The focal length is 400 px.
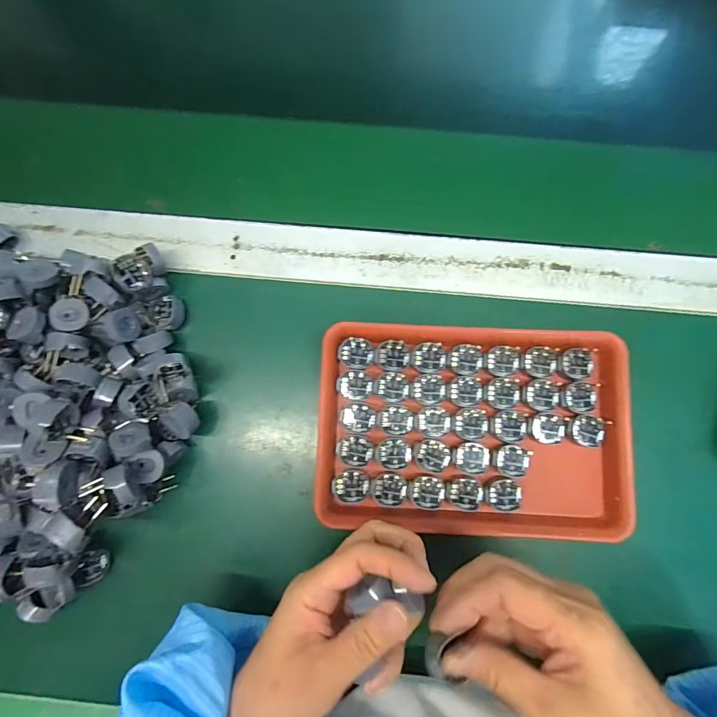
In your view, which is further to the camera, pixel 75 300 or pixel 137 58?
pixel 137 58

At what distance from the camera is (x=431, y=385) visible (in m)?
0.324

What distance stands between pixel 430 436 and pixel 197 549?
21.4 centimetres

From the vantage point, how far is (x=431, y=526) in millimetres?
312

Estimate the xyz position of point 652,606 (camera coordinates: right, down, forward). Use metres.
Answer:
(0.230, 0.194, 0.314)

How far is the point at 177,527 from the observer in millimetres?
327

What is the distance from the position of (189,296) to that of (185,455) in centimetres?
13.8

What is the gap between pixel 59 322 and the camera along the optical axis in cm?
30.3

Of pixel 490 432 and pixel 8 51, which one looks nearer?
pixel 490 432

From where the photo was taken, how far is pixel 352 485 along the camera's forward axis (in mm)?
314

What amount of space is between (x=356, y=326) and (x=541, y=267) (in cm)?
17.3

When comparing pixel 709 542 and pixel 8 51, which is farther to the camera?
pixel 8 51

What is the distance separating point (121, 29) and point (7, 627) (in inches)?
29.08

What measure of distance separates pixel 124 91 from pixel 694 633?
35.40 inches

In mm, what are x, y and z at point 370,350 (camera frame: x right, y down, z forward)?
(10, -6, 326)

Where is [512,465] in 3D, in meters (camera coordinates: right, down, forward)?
(0.121, 0.083, 0.314)

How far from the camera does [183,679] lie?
0.722 feet

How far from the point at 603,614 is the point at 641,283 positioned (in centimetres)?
26.9

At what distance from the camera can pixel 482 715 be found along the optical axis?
0.241 metres

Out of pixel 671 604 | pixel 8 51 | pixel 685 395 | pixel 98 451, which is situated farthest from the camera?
pixel 8 51

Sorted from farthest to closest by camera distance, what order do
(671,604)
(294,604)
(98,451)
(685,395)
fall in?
(685,395) → (671,604) → (98,451) → (294,604)

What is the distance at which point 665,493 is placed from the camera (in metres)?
0.332

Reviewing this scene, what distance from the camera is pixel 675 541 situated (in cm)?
31.9
